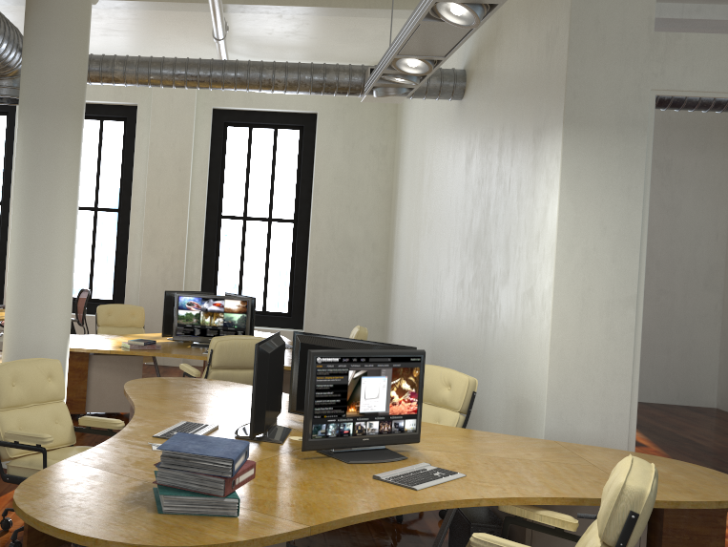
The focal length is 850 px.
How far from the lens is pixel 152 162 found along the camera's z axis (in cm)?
1233

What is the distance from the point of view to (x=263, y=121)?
1296 centimetres

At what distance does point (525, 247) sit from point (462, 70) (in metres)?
2.88

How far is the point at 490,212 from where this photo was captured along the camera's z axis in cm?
779

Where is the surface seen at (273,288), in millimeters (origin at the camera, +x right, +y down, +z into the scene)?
(-2169, 377, 20695)

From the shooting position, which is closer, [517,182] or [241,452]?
[241,452]

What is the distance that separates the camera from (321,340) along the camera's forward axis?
522 cm

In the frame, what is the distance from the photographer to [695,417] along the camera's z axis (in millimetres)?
12519

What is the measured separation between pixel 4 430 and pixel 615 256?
13.6 feet

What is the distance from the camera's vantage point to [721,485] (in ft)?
16.0

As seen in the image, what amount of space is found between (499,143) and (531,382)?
220 cm

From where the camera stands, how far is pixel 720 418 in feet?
41.6

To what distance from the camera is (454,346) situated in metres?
8.77

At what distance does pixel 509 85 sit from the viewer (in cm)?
746

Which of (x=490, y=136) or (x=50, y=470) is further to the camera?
(x=490, y=136)

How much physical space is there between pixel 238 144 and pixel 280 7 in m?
11.8

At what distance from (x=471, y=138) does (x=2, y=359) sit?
4894 millimetres

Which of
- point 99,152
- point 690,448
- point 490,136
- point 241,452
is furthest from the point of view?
point 99,152

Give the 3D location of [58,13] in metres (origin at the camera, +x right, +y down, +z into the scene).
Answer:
(-2.25, -1.96, 5.99)

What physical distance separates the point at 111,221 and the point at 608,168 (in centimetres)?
1474

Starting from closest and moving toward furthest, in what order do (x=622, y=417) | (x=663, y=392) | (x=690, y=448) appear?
(x=622, y=417) → (x=690, y=448) → (x=663, y=392)

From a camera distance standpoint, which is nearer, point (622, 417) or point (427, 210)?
point (622, 417)

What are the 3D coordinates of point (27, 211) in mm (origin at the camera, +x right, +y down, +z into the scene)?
(-2491, -462, 5995)
